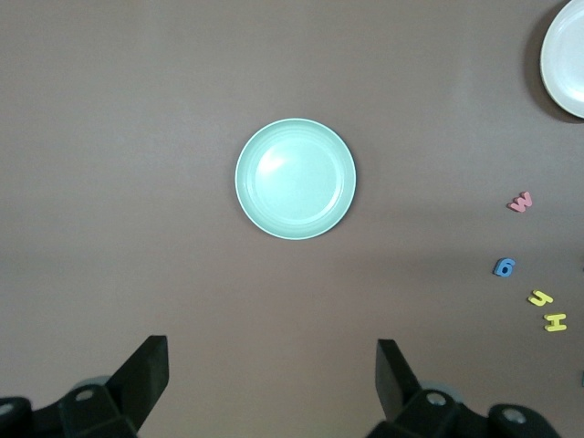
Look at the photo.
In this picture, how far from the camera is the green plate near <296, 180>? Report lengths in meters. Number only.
0.601
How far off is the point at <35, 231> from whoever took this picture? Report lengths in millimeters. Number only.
637
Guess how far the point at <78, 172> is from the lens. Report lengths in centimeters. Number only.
61.9
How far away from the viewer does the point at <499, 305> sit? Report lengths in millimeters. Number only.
625
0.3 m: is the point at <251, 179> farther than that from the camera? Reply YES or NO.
YES
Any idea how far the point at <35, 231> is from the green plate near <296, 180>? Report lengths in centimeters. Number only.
48.4
